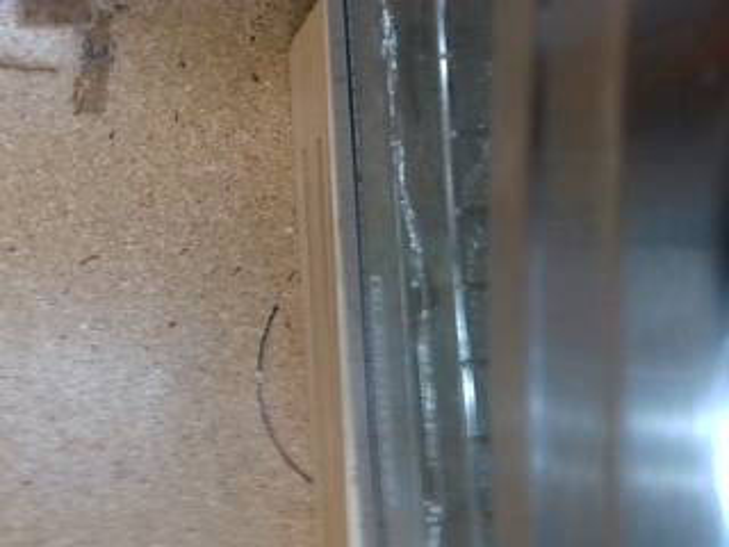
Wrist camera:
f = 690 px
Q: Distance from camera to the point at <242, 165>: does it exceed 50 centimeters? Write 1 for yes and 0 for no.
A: 0
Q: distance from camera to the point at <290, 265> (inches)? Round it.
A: Roughly 11 inches.
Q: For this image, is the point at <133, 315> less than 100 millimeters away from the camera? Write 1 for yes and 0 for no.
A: 0
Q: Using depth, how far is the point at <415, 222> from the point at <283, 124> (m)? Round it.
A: It comes to 0.10 meters.
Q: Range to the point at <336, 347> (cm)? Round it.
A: Looks like 23 centimeters.
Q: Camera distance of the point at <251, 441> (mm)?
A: Roughly 283 millimeters.
